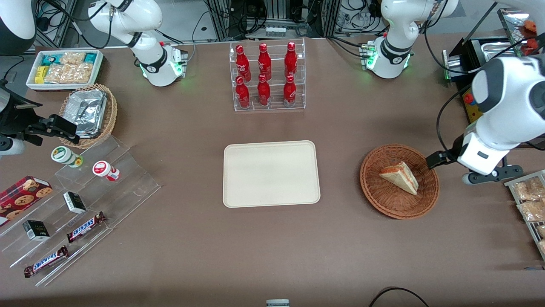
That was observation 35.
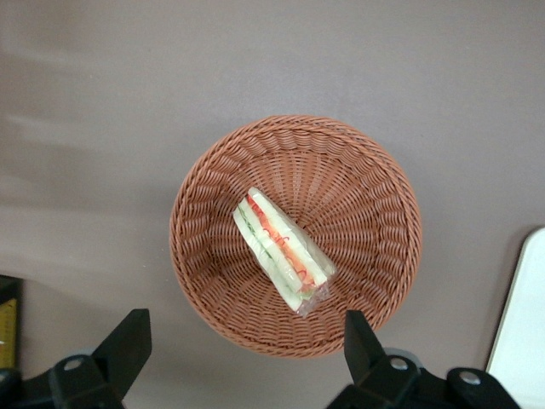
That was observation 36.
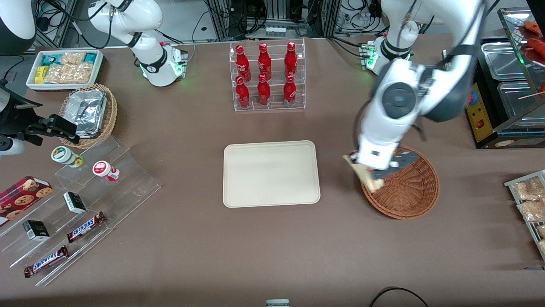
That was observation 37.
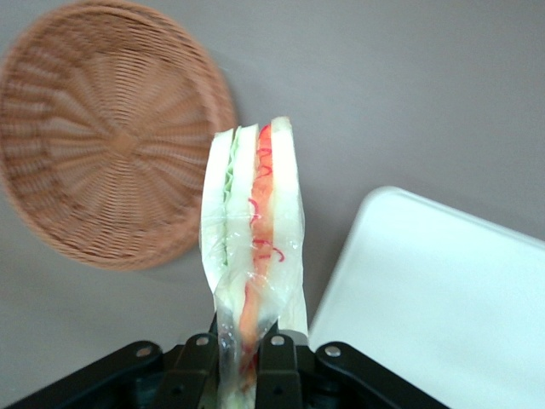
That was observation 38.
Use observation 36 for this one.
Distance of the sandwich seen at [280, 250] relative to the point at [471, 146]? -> 0.276 metres
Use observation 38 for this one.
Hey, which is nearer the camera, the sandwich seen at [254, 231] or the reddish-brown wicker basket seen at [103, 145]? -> The sandwich
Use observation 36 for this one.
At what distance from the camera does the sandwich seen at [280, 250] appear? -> 0.343 metres
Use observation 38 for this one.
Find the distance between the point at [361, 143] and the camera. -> 0.386 metres
